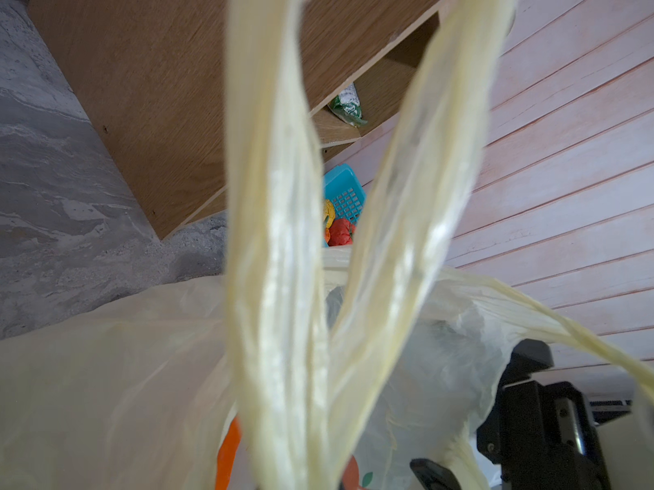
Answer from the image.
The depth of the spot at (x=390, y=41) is 16.7 centimetres.
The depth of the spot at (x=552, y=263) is 60.1 centimetres.
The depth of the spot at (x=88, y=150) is 27.1 centimetres.
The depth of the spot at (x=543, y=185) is 56.0 centimetres.
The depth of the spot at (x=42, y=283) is 20.5 centimetres.
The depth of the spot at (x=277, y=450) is 6.6 centimetres.
